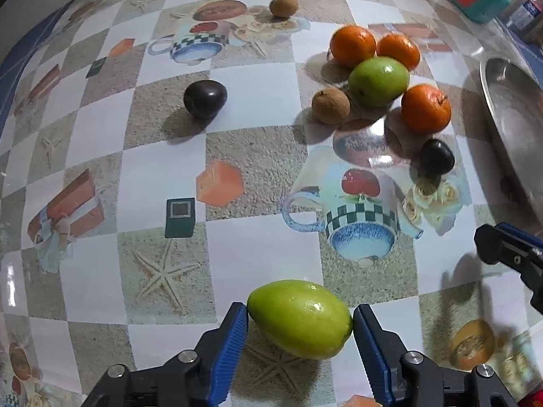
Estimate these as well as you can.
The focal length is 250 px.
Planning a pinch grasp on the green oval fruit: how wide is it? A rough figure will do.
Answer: 5cm
